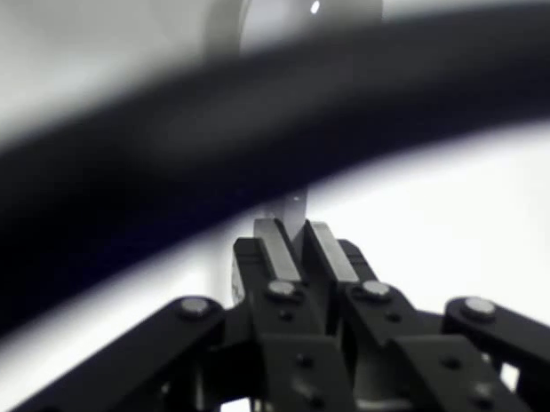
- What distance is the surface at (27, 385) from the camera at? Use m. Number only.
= 0.195
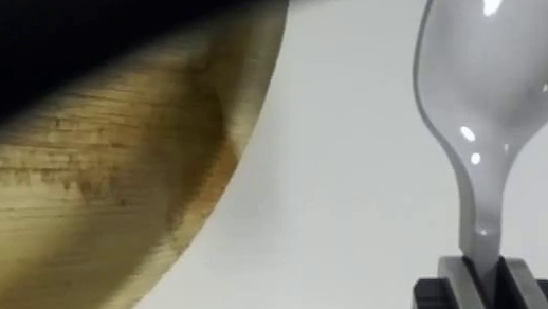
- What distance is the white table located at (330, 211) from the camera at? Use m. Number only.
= 0.243
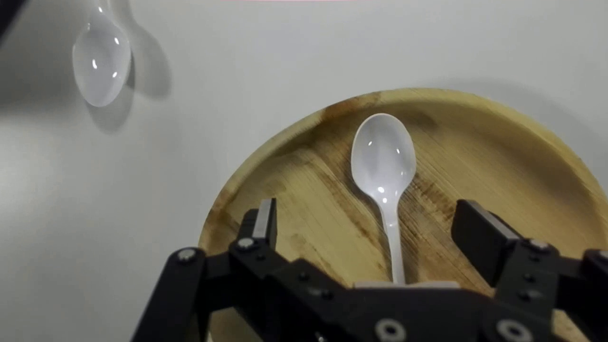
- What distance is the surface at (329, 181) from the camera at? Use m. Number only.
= 0.206
